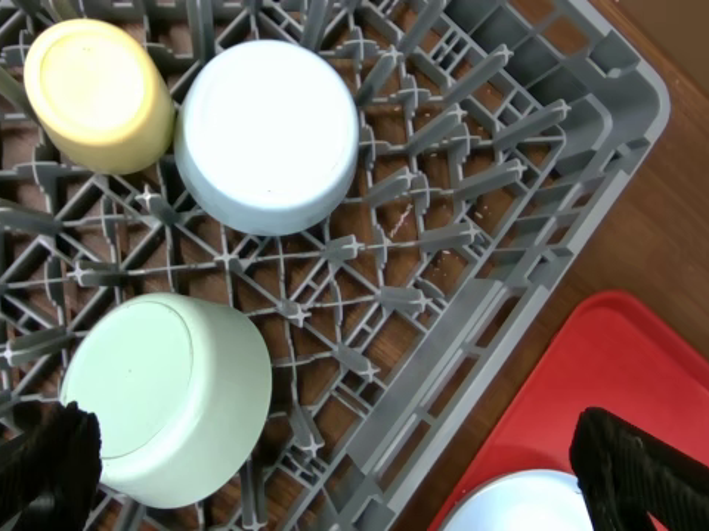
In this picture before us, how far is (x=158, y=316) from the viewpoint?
24.9 cm

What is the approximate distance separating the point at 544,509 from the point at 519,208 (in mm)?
249

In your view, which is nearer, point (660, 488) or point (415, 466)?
point (660, 488)

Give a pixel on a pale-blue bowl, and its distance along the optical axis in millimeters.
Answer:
(269, 136), 266 millimeters

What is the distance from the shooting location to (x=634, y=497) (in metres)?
0.079

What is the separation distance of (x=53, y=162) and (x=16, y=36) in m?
0.090

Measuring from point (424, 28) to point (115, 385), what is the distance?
302 mm

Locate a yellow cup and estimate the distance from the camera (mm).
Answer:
(96, 90), 216 mm

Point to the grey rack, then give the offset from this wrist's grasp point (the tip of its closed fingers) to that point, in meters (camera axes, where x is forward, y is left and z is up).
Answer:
[557,162], offset (0.299, -0.169, 0.117)

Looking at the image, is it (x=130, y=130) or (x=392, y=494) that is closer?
(x=130, y=130)

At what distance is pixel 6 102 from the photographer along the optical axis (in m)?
0.313

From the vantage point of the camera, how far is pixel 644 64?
0.321 metres

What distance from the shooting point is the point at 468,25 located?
14.99 inches

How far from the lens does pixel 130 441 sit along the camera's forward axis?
226 mm

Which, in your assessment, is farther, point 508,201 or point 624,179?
point 508,201

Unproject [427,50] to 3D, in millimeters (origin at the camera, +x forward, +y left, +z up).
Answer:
(384, -58, 172)

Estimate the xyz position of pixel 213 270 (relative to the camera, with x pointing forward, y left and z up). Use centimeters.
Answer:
(34.1, 10.2, -0.4)

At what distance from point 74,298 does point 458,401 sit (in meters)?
0.259

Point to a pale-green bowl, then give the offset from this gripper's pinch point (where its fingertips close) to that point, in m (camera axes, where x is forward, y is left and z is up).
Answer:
(166, 397), offset (0.133, 0.087, -0.030)

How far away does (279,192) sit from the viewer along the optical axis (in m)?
0.267

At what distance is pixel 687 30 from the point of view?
447 millimetres
